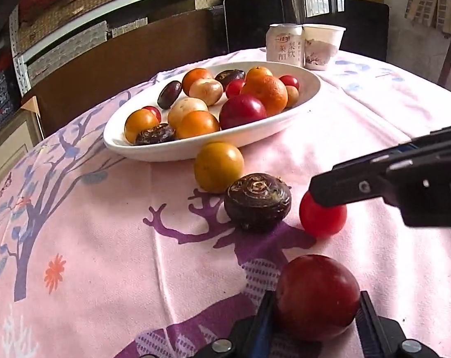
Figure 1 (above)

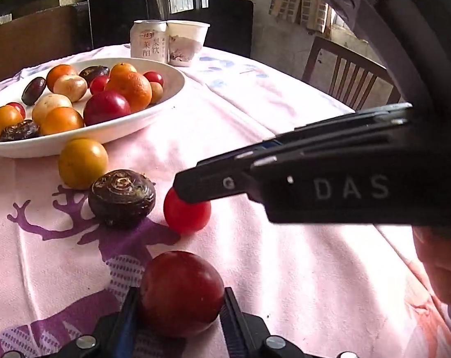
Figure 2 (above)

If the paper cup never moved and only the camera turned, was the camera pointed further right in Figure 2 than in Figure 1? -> yes
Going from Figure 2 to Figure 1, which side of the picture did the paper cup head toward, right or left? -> right
